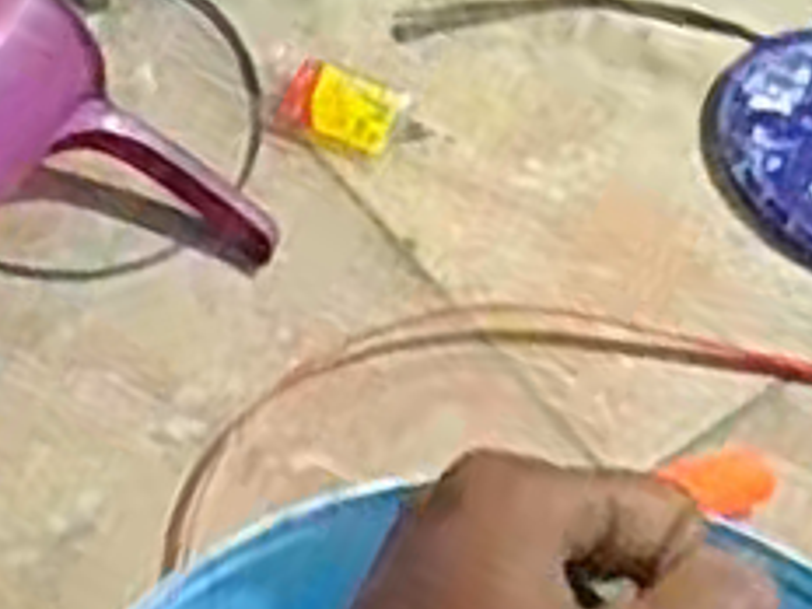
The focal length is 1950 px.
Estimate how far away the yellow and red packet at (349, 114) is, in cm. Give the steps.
Edges: (285, 86), (404, 135)
Real span ≈ 7.5 cm
Span in pixels = sqrt((404 - 285)^2 + (135 - 86)^2) = 129 px
Depth = focal length * real span / span in pixels = 1950 * 7.5 / 129 = 113.4 cm
